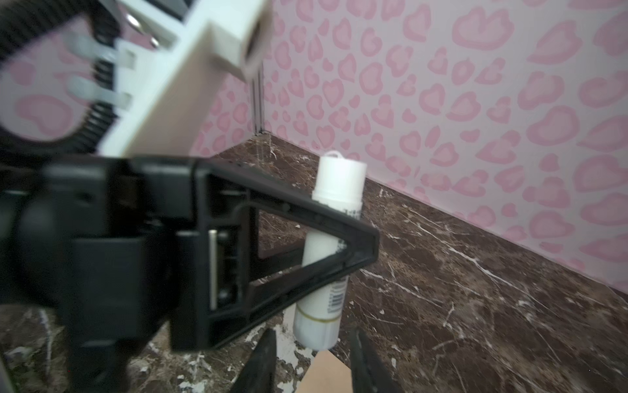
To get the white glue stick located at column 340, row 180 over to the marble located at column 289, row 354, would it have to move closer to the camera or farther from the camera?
farther
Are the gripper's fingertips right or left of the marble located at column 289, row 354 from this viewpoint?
right
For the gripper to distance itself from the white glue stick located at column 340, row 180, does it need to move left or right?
left
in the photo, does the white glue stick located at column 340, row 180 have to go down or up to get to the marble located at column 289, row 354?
down
